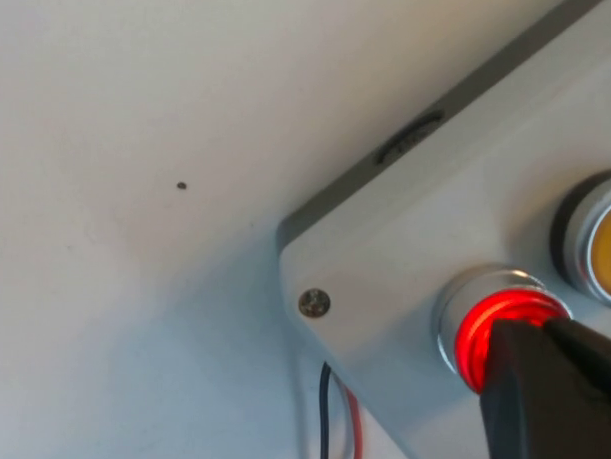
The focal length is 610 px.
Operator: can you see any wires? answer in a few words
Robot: yes, a black and a red one
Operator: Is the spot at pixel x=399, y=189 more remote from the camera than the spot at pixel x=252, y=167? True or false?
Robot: False.
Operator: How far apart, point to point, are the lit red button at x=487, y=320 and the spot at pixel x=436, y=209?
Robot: 2.8 cm.
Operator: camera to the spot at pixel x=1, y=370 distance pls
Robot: 22.4 cm.
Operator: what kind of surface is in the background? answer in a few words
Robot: a plain, pale flat surface
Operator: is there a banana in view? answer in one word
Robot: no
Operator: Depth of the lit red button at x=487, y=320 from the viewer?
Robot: 12.7 cm.
